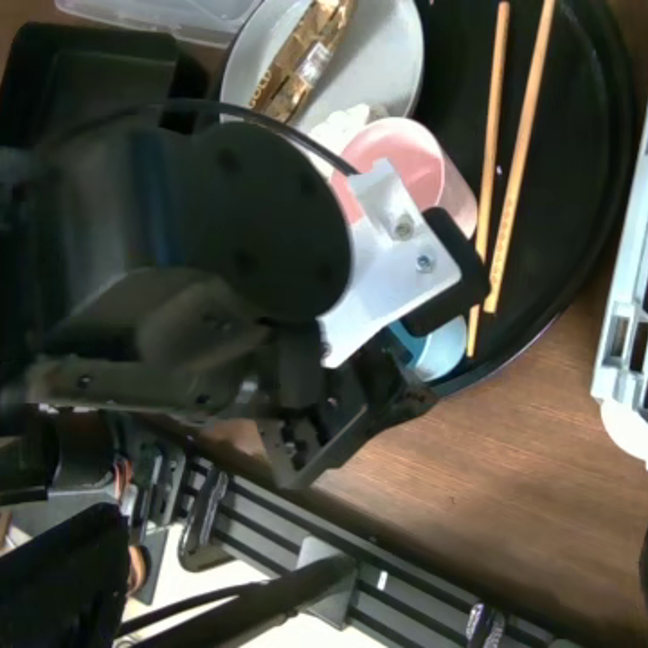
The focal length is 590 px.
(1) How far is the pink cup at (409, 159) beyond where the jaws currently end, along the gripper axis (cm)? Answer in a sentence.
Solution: Counting only the direction the gripper points, the pink cup at (409, 159) is ahead of the jaw tips by 28.0cm.
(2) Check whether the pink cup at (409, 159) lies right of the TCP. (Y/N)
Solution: Y
